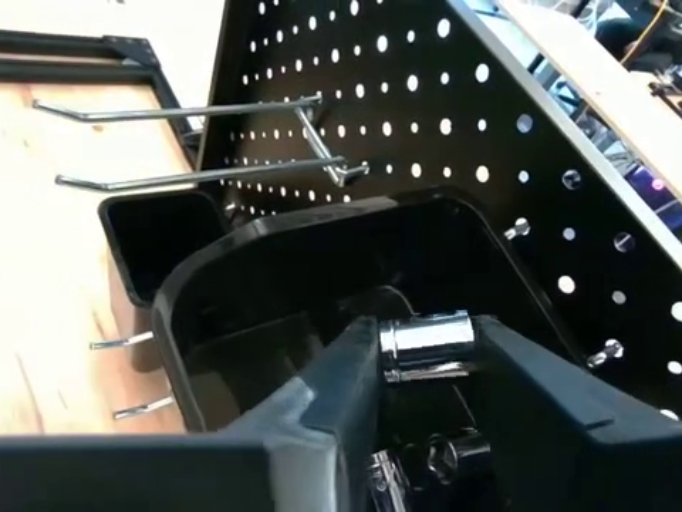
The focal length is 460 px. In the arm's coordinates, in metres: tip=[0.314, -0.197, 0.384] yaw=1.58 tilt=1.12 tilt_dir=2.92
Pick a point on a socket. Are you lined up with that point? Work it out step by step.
Socket: at (428, 344)
Going straight down, the gripper lands at: (429, 336)
Error right in the image ≈ -0.003 m
Error up in the image ≈ -0.004 m
Image right, in the arm's axes = (cos(yaw), sin(yaw)) = (cos(1.58), sin(1.58)) = (-0.009, 1.000)
Image up, in the arm's axes = (-sin(yaw), cos(yaw)) = (-1.000, -0.009)
Move = error right × image right + error up × image up = -0.003 × (-0.009, 1.000) + (-0.004) × (-1.000, -0.009) = (0.004, -0.003) m
Target = tip + move = (0.314, -0.197) + (0.004, -0.003) = (0.318, -0.200) m
Distance to move = √(0.004² + (-0.003)²) = 0.005 m
Lined up (within 0.02 m)? 0.005 < 0.02, so yes
